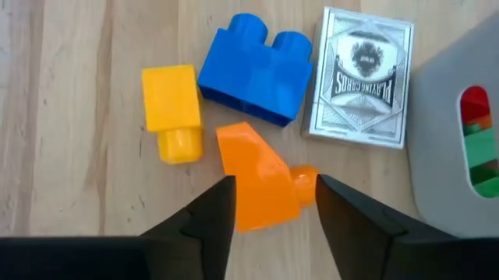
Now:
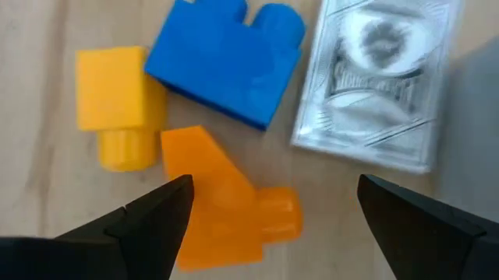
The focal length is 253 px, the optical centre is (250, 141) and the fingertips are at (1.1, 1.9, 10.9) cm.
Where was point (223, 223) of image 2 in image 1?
[269, 194]
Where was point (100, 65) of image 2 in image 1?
[162, 79]
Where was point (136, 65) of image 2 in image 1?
[193, 79]
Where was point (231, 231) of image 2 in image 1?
[275, 199]
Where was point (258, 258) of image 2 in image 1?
[295, 216]
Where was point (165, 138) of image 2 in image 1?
[220, 133]
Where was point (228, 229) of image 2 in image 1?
[274, 198]
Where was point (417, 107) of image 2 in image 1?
[393, 102]
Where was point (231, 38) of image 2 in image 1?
[262, 57]
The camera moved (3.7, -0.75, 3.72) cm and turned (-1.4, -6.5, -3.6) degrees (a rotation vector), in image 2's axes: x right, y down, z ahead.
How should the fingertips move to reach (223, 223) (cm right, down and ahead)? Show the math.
Match in image 1: (269, 194)
Lens distortion: small
With the camera's turn undone = (269, 194) rotated by (1.4, 6.5, 3.6) degrees = (295, 190)
Shift in x = 295 - 223 = 72 px
Pixels from centre = 295 - 250 = 45 px
Depth = (focal length * move right - pixels from centre * move ahead) / shift = (253 * 3.7 - 45 * 3.72) / 72 = (936.1 - 167.4) / 72 = 768.7 / 72 = 10.7 cm
Right of the camera = (x - centre x) * depth / focal length = (223 - 250) * 10.7 / 253 = -1.1 cm
Down from the camera = (y - centre y) * depth / focal length = (223 - 141) * 10.7 / 253 = 3.5 cm
From the fingertips = (right, down, depth) - fingertips = (-1.1, 3.5, 10.7) - (1.1, 1.9, 10.9) = (-2.2, 1.6, -0.2) cm
If I closed now, would that point be between the fingertips? maybe
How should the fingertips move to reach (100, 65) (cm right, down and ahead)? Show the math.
Match in image 1: (162, 79)
Lens distortion: small
With the camera's turn undone = (162, 79) rotated by (1.4, 6.5, 3.6) degrees = (197, 70)
Shift in x = 197 - 100 = 97 px
Pixels from centre = 197 - 250 = -53 px
Depth = (focal length * move right - pixels from centre * move ahead) / shift = (253 * 3.7 - (-53) * 3.72) / 97 = (936.1 - (-197.16)) / 97 = 1133.26 / 97 = 11.7 cm
Right of the camera = (x - centre x) * depth / focal length = (100 - 250) * 11.7 / 253 = -6.9 cm
Down from the camera = (y - centre y) * depth / focal length = (65 - 141) * 11.7 / 253 = -3.5 cm
From the fingertips = (right, down, depth) - fingertips = (-6.9, -3.5, 11.7) - (1.1, 1.9, 10.9) = (-8.0, -5.4, 0.8) cm
If I closed now, would that point be between the fingertips? no
